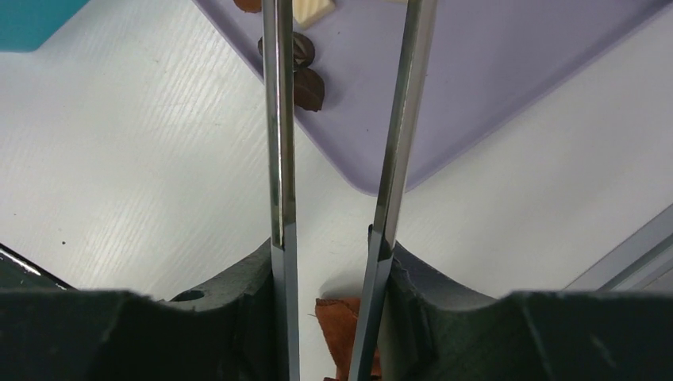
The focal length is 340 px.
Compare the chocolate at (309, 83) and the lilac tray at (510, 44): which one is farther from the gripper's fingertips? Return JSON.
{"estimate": "lilac tray"}
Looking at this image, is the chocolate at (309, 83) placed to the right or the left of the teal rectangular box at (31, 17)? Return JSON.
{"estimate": "right"}
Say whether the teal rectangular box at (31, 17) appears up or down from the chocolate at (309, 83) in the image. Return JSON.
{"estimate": "up"}
